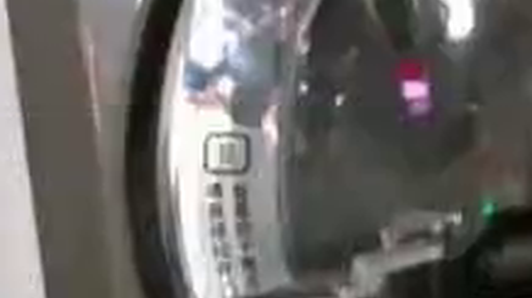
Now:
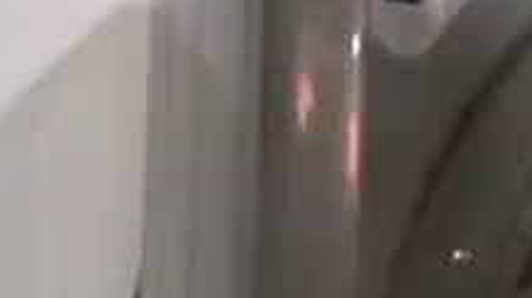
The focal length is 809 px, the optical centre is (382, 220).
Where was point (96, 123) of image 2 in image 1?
hidden
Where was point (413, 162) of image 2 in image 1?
out of view
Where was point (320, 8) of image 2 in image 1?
out of view
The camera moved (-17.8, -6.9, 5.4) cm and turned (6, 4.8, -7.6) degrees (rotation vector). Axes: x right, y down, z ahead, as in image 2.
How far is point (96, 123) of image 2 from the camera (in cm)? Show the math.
In image 1: hidden, so can't triangulate
Depth ≈ 106.8 cm
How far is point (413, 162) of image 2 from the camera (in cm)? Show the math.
In image 1: out of view, so can't triangulate
Depth ≈ 40.4 cm
